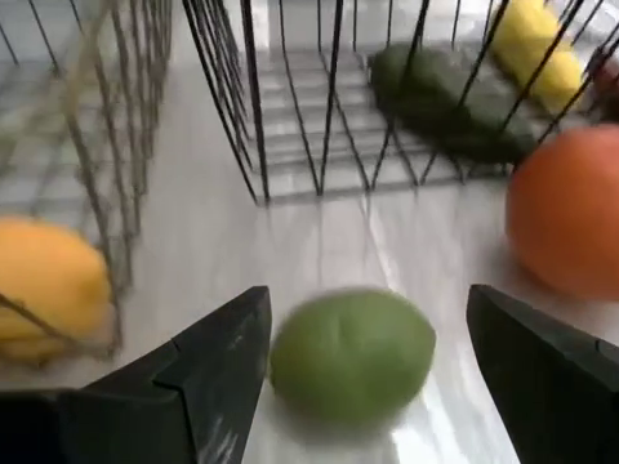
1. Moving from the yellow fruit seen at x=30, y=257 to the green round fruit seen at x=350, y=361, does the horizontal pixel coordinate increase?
Yes.
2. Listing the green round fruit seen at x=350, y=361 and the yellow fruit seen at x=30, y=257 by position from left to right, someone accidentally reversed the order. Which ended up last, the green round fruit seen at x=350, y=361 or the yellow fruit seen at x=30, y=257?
The yellow fruit.
